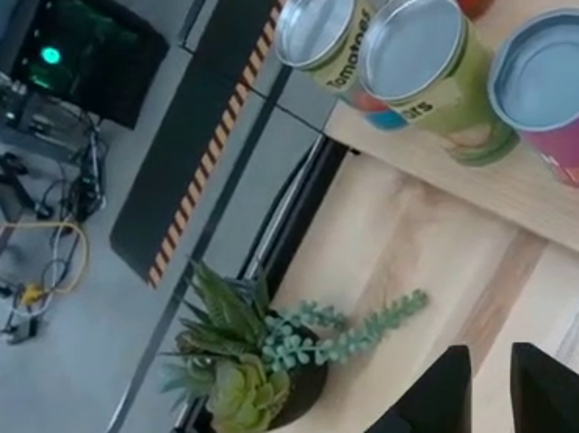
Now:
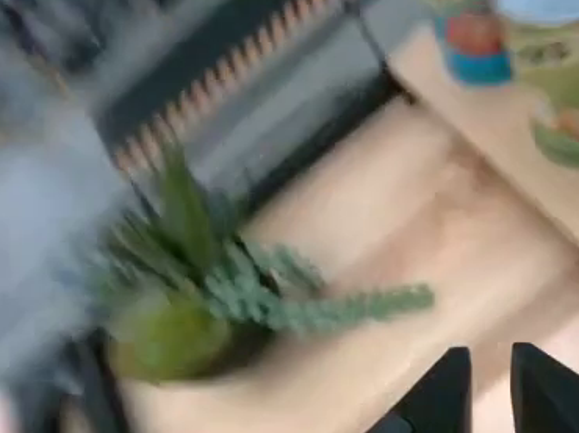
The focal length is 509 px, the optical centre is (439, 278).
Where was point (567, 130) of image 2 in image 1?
[463, 146]
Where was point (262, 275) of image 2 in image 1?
[298, 330]
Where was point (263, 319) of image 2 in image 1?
[311, 361]
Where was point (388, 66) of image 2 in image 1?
[328, 135]
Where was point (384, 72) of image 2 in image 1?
[329, 139]
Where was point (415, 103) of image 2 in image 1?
[360, 155]
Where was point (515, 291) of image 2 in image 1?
[483, 269]
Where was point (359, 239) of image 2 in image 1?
[359, 275]
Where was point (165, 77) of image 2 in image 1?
[157, 188]
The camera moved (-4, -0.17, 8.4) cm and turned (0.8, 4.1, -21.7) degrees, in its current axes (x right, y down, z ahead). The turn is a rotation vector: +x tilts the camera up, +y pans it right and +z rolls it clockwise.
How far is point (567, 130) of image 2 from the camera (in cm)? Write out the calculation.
Same point in image 1: (463, 146)
Lens distortion: small
Without the rotation = (463, 146) rotated by (-0.8, -4.1, 21.7) degrees = (473, 165)
Shift in x = 473 - 567 = -94 px
Pixels from centre = 473 - 439 = 34 px
Depth = (focal length * move right - pixels from centre * move ahead) / shift = (509 * (-4) - 34 * 8.4) / (-94) = (-2036 - 285.6) / (-94) = -2321.6 / (-94) = 24.7 cm
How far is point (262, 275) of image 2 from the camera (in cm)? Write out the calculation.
Same point in image 1: (298, 330)
Lens distortion: small
Without the rotation = (298, 330) rotated by (-0.8, -4.1, 21.7) degrees = (248, 274)
Shift in x = 248 - 262 = -14 px
Pixels from centre = 248 - 439 = -191 px
Depth = (focal length * move right - pixels from centre * move ahead) / shift = (509 * (-4) - (-191) * 8.4) / (-14) = (-2036 - (-1604.4)) / (-14) = -431.6 / (-14) = 30.8 cm
